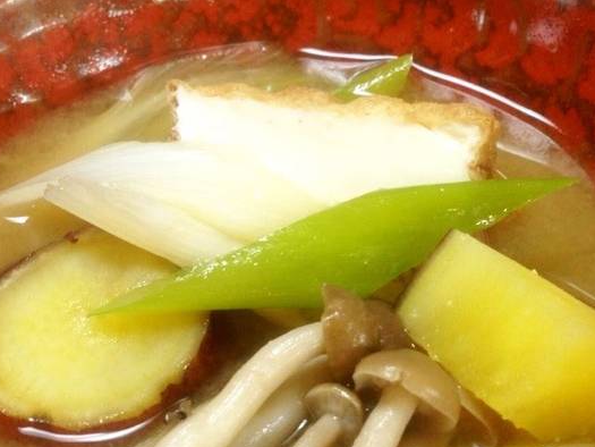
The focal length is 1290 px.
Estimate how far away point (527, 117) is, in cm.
22.8
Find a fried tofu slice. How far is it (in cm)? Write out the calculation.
Pixel: (340, 137)
Edges: (175, 115), (494, 155)
Size in pixels = sqrt((494 - 175)^2 + (155 - 115)^2) = 321 px
Real size: about 5.0 cm
Depth = focal length * real size / size in pixels = 1290 * 5.0 / 321 = 20.1 cm
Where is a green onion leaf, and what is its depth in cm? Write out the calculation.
Pixel: (339, 247)
Edges: (94, 312), (570, 179)
Size in pixels = sqrt((570 - 94)^2 + (312 - 179)^2) = 494 px
Real size: about 7.0 cm
Depth = focal length * real size / size in pixels = 1290 * 7.0 / 494 = 18.3 cm
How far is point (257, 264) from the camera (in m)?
0.18
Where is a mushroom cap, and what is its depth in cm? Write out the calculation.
Pixel: (414, 382)
Edges: (365, 357), (459, 408)
Size in pixels = sqrt((459 - 365)^2 + (408 - 357)^2) = 107 px
Real size: about 1.4 cm
Depth = focal length * real size / size in pixels = 1290 * 1.4 / 107 = 16.9 cm
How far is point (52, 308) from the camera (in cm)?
19.0
